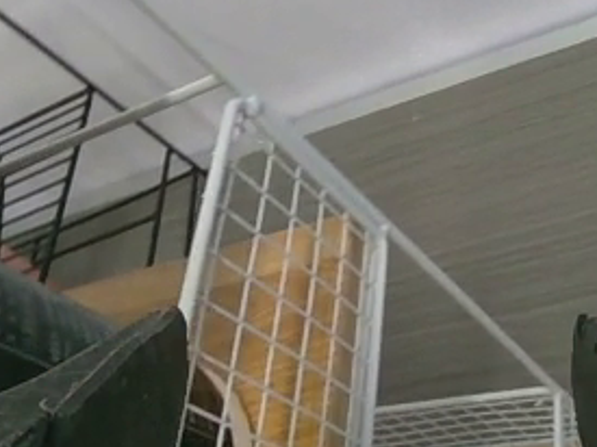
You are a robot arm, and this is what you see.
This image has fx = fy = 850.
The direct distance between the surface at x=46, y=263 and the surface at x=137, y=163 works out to 12cm.
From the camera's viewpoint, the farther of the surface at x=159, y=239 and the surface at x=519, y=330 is the surface at x=159, y=239.
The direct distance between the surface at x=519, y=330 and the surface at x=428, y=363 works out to 6cm.
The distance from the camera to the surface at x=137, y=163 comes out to 79cm.
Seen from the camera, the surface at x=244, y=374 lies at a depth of 22cm.
